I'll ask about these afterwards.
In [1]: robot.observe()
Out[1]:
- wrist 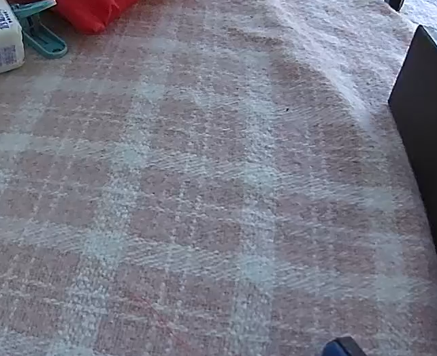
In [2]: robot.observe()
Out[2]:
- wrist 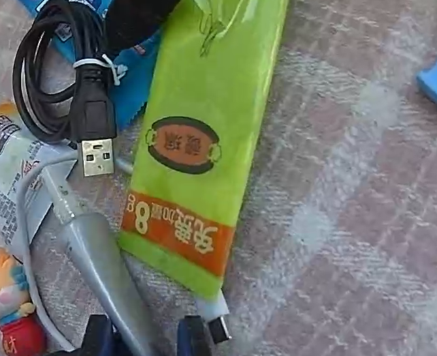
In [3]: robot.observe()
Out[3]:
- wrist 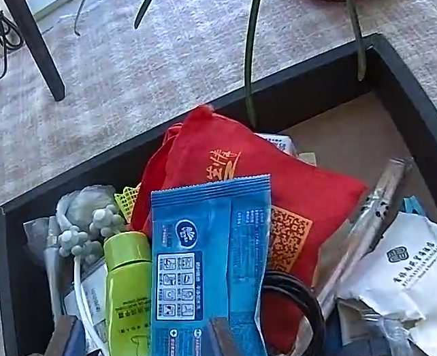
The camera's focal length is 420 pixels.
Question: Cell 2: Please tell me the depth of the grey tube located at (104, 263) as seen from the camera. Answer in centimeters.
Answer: Approximately 13.7 centimeters

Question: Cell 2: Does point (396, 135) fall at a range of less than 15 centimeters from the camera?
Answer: Yes

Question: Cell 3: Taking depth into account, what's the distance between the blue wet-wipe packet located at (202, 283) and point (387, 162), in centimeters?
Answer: Approximately 15.4 centimeters

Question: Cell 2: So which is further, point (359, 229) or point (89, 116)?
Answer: Point (89, 116)

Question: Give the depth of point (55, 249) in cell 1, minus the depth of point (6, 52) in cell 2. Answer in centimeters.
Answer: -7.0 centimeters

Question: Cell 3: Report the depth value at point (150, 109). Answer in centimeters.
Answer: Approximately 33.8 centimeters

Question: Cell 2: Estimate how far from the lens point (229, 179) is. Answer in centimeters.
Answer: Approximately 12.2 centimeters

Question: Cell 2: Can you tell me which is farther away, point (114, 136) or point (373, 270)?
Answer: Point (114, 136)

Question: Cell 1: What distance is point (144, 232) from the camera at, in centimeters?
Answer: Approximately 12.4 centimeters

